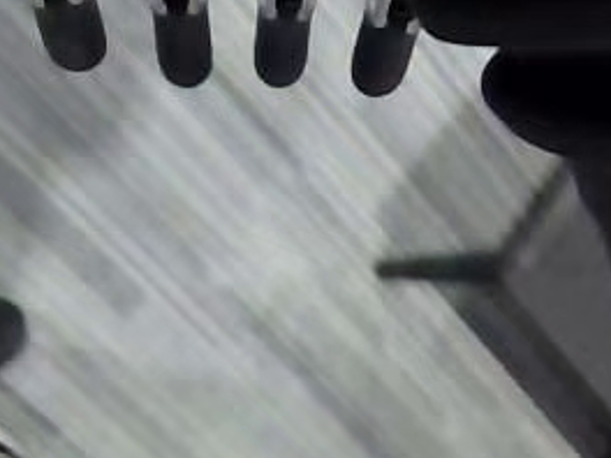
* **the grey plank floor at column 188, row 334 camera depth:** 645 mm
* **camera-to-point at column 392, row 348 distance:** 742 mm
